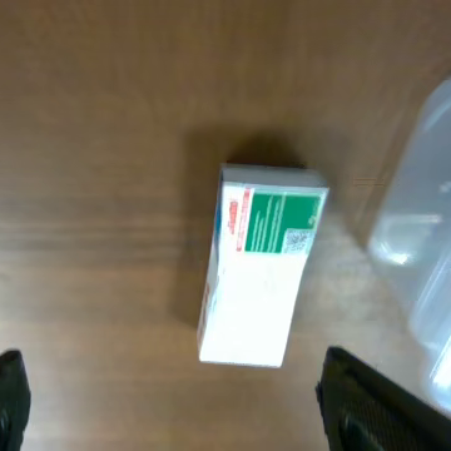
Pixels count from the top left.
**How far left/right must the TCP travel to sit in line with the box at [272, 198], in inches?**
1.8 to the right

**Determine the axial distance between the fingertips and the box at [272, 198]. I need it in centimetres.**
10.8

